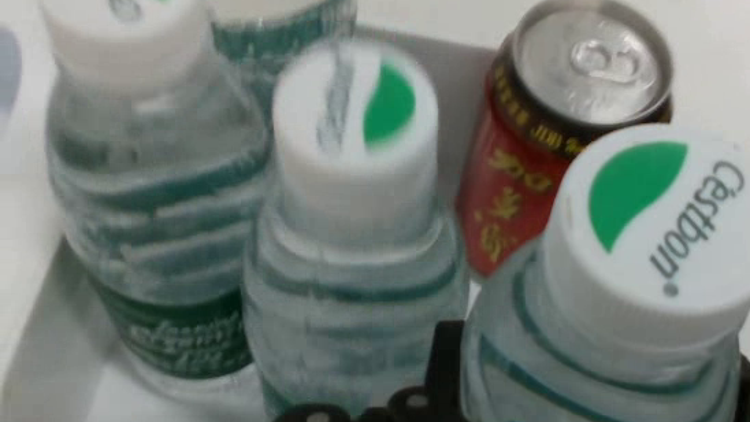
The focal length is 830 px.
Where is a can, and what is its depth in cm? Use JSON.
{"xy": [549, 137], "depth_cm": 26.4}
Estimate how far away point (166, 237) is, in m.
0.214
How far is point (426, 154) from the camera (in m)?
0.161
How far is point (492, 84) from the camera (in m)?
0.274
